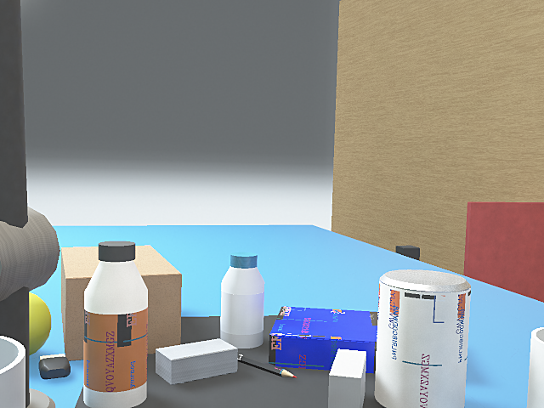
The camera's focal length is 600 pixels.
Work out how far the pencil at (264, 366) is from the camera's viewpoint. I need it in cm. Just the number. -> 57.8
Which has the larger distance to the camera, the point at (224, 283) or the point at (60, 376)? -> point at (224, 283)
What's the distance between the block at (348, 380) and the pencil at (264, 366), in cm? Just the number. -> 13.2
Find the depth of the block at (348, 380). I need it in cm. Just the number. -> 46.5
